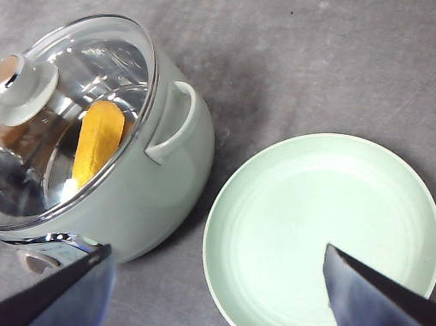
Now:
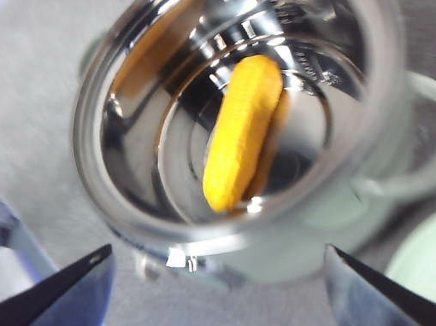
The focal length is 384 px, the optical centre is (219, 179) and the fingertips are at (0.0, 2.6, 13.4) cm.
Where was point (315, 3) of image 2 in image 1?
[121, 60]
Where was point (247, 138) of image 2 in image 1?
[97, 155]
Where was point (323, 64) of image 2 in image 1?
[140, 97]
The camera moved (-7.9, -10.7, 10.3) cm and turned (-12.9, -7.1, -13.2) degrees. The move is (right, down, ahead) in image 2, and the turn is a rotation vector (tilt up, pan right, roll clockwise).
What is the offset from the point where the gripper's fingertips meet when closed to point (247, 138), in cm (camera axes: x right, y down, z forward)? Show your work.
Same point in image 1: (97, 155)
Lens distortion: small
Corrected for the turn = (97, 155) rotated by (12.9, 7.1, 13.2) degrees = (162, 45)
Parallax in y = 45 - 138 = -93 px
Pixels from centre = 45 - 179 = -134 px
Depth = (focal length · move down - pixels from centre · move ahead) / parallax = (384 · (-10.7) - (-134) · 10.3) / (-93) = (-4108.8 - (-1380.2)) / (-93) = -2728.6 / (-93) = 29.3 cm
Right of the camera = (x - centre x) · depth / focal length = (247 - 219) · 29.3 / 384 = 2.1 cm
Down from the camera = (y - centre y) · depth / focal length = (138 - 179) · 29.3 / 384 = -3.1 cm
From the fingertips = (right, down, depth) - fingertips = (2.1, -3.1, 29.3) - (0.0, 2.6, 13.4) = (2.1, -5.7, 15.9) cm
Would the fingertips close on that exact spot? no
